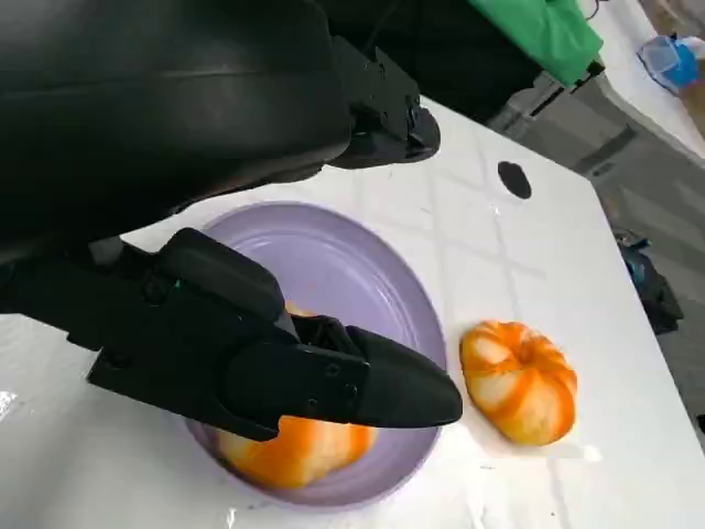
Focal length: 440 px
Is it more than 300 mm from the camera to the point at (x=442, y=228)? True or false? true
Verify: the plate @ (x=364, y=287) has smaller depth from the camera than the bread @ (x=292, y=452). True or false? false
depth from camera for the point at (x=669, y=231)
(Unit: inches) 95.7 in
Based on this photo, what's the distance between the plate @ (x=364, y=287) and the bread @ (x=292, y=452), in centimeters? 14.3 cm
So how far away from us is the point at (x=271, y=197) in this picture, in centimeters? 33.8 cm
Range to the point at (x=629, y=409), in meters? 0.444 m
